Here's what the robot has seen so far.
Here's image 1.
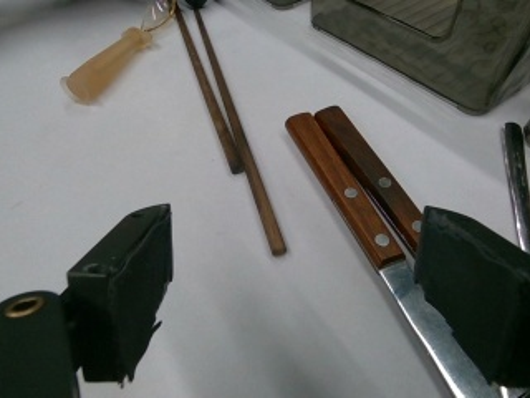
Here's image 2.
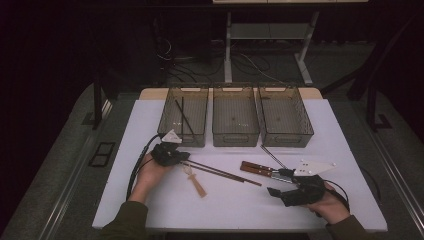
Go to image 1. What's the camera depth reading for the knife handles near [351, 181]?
Approximately 169 mm.

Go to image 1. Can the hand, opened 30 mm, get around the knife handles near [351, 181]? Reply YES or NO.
YES

